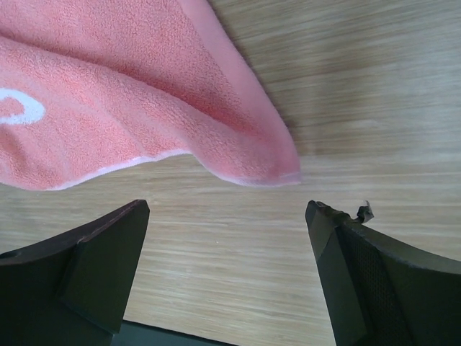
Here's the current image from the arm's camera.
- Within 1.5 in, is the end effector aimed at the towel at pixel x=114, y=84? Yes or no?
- No
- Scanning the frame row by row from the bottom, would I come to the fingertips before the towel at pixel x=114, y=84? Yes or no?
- Yes
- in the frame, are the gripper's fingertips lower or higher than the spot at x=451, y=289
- Higher
